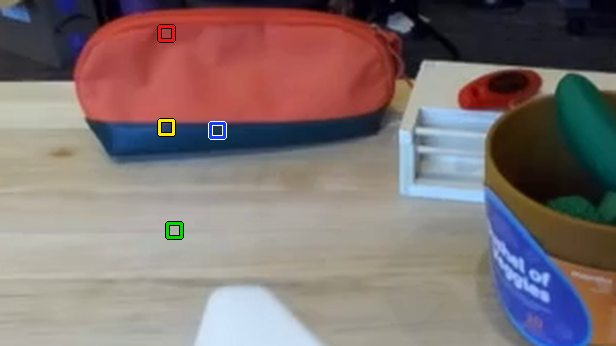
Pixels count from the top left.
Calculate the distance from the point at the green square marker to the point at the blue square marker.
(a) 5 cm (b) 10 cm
(b)
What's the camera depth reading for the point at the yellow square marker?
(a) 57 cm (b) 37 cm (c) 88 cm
(a)
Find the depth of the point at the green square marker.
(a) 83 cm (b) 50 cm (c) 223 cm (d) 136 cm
(b)
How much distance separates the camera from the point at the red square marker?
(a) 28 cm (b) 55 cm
(b)
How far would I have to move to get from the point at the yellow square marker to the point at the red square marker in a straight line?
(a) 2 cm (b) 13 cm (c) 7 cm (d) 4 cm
(c)
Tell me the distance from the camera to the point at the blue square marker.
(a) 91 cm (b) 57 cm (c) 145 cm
(b)
